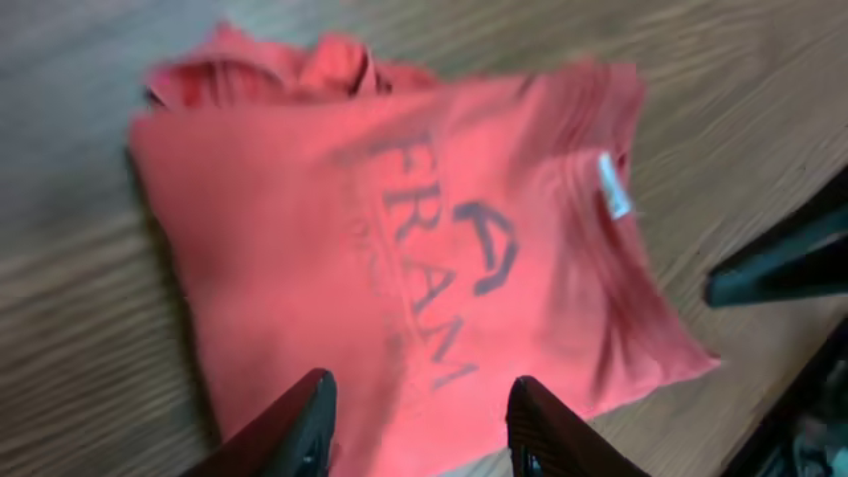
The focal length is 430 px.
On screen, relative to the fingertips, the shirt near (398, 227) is higher.
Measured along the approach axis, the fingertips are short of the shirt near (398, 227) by 91 mm.
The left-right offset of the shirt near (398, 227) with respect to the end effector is 11 mm to the left.
